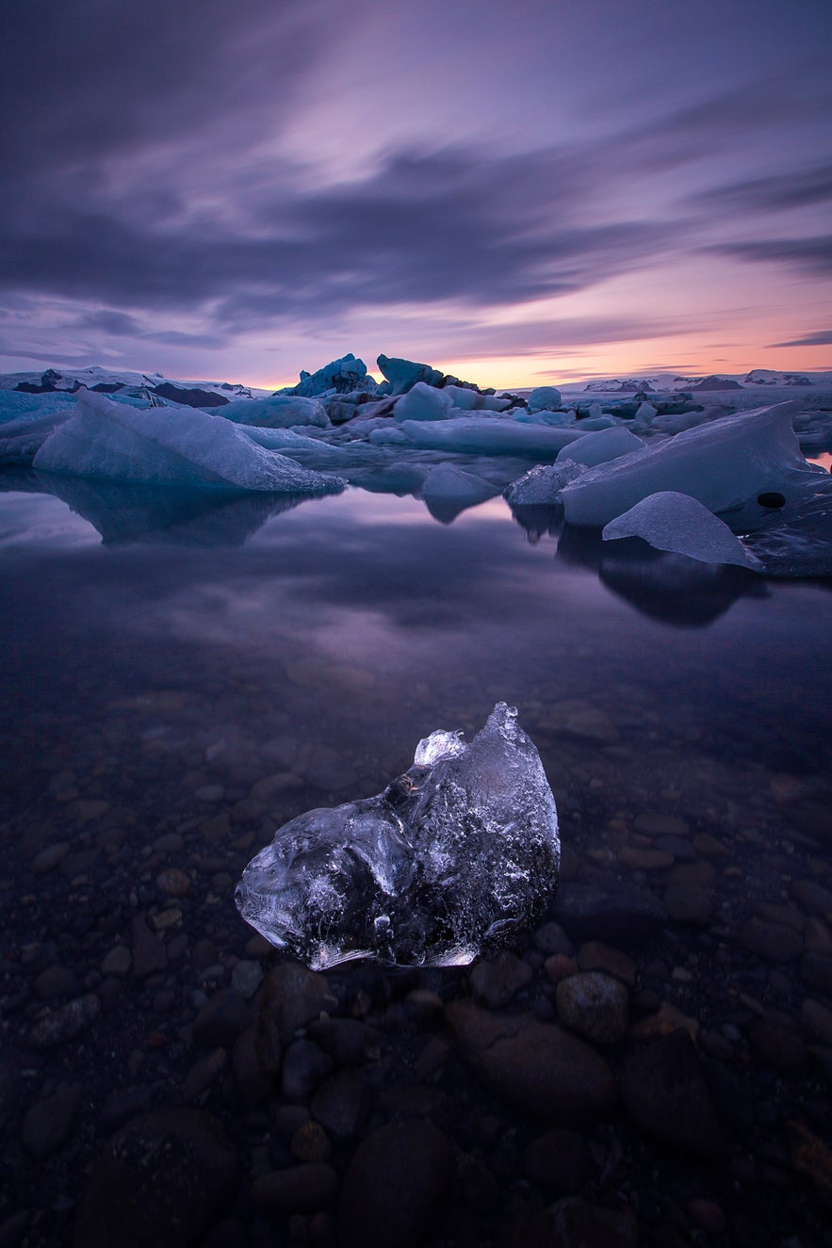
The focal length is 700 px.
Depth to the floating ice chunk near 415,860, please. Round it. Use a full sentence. In this image, the depth of the floating ice chunk near 415,860 is roughly 0.85 metres.
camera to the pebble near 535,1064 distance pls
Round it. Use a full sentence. Looking through the camera, the pebble near 535,1064 is about 0.67 metres away.
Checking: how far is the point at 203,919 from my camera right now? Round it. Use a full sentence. The point at 203,919 sits 0.82 metres from the camera.
